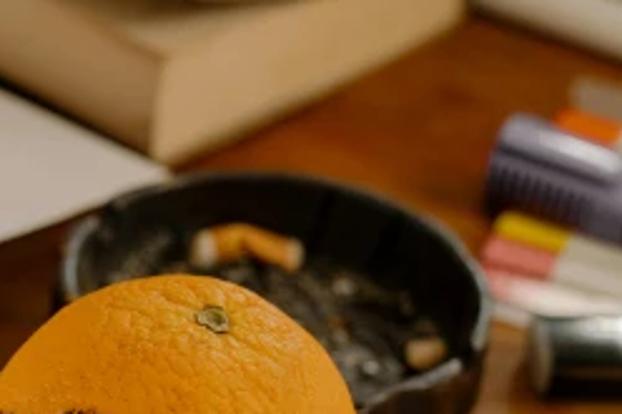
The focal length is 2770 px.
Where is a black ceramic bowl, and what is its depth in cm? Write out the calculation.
Location: (329, 284)
Endpoints: (124, 194), (480, 360)
Size in the image = sqrt((480 - 124)^2 + (360 - 194)^2) = 393 px
True size: about 8.7 cm
Distance from the camera = focal length * true size / size in the image = 2770 * 8.7 / 393 = 61.3 cm
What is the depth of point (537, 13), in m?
0.77
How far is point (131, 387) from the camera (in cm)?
47.4
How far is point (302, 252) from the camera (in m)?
0.62
